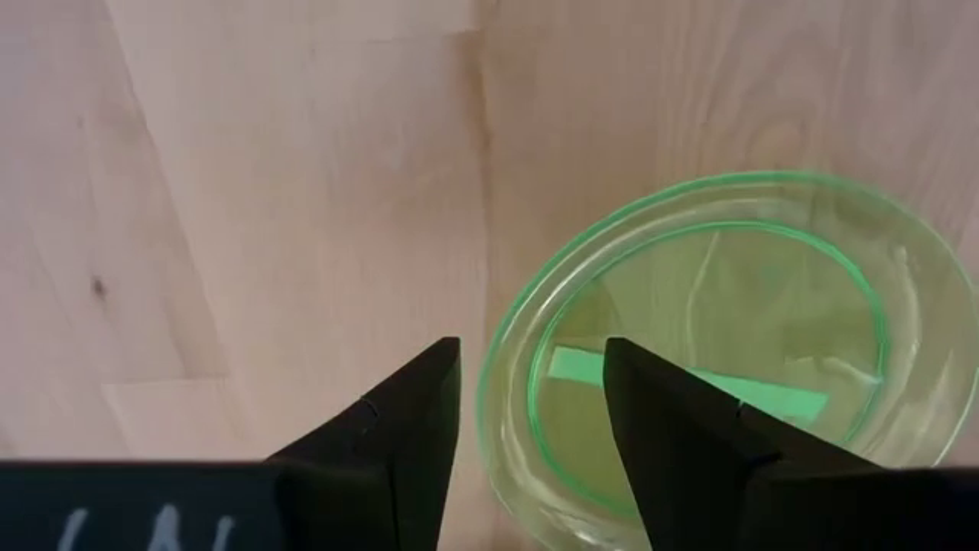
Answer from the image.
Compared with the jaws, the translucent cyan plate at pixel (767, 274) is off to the right.
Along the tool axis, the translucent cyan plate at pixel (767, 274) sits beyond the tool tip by 2.0 in.
